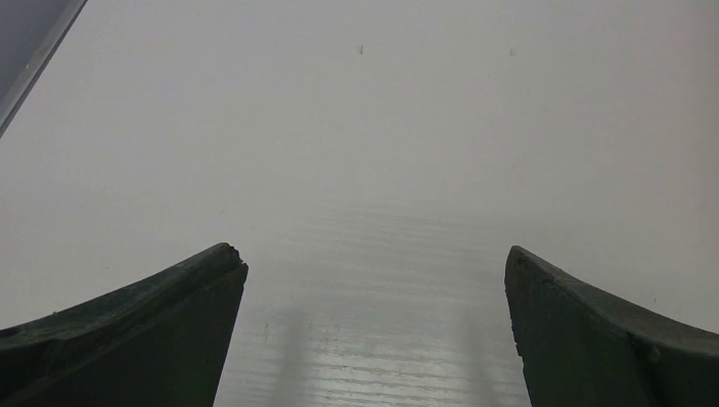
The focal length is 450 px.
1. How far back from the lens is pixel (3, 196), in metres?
Approximately 0.243 metres
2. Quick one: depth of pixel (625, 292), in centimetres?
Approximately 19.2 centimetres
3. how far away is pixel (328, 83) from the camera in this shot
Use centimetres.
Approximately 26.6 centimetres
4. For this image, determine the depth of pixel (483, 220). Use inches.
Approximately 8.5 inches
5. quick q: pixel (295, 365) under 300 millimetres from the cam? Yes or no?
Yes
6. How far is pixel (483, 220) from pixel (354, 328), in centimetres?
Approximately 8.1 centimetres
